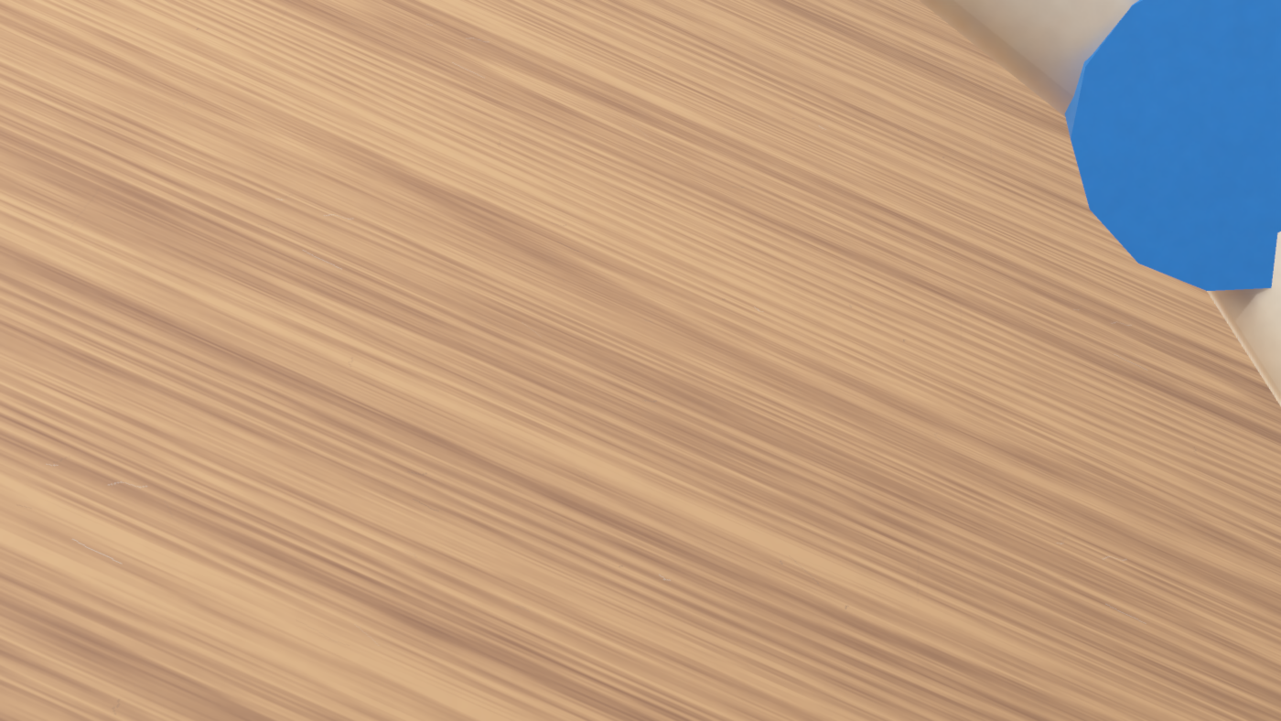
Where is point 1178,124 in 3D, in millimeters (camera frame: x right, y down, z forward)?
(101, -44, 740)

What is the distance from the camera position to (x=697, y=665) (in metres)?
1.259

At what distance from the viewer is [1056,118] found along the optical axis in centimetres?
216.1

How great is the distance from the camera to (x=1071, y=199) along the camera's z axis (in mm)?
2011

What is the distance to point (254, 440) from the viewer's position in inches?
50.44

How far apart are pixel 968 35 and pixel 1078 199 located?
1.279m

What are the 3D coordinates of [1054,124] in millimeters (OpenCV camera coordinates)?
(226, -129, 2146)

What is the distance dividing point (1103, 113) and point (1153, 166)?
1.4 cm

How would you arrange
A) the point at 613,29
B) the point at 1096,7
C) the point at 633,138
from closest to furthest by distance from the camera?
1. the point at 1096,7
2. the point at 633,138
3. the point at 613,29

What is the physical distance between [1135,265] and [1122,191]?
1.205m

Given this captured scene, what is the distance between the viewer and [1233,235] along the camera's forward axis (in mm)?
747

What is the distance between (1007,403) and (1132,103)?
914 millimetres

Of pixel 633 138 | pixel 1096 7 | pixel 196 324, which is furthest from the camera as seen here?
pixel 633 138

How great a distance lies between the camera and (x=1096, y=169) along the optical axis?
29.29 inches

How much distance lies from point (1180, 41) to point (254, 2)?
3.434 ft

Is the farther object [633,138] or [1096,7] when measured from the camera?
[633,138]

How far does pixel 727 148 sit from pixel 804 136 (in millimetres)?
86

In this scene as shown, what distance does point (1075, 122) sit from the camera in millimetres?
741

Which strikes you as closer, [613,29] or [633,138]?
[633,138]

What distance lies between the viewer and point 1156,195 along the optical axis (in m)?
0.745

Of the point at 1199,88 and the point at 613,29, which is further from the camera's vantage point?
the point at 613,29

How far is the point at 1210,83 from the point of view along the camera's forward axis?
2.420 ft

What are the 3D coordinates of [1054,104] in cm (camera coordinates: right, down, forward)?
(8.0, -4.9, 75.8)
